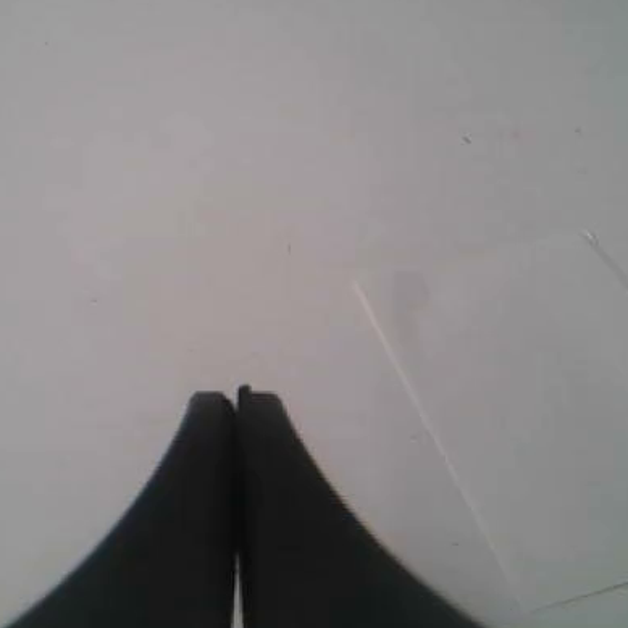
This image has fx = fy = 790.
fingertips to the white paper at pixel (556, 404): 19.7cm
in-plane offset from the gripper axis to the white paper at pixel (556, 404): 11.3cm to the right; 8.0cm down
